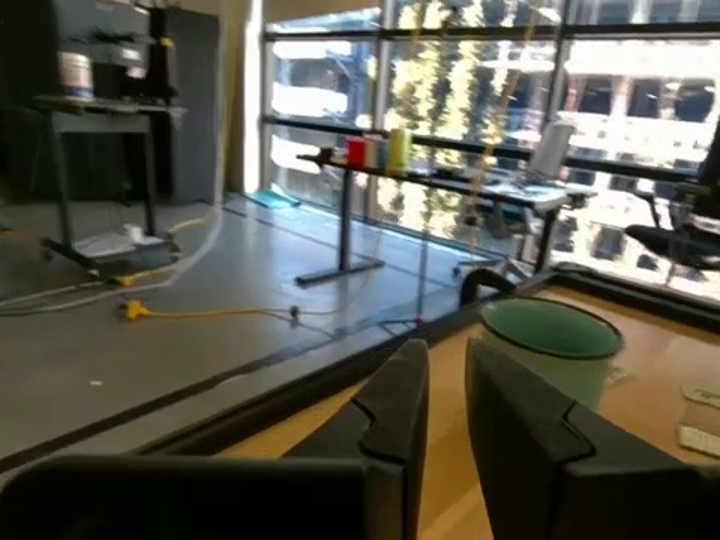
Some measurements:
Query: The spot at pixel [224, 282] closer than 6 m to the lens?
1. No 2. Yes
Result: 2
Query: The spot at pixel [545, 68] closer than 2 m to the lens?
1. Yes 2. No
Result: 2
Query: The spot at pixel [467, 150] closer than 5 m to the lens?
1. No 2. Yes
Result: 2
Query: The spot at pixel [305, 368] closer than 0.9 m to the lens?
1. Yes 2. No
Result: 2
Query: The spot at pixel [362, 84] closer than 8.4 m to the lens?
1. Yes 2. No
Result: 1
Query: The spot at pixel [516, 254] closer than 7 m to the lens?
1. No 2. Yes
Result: 2
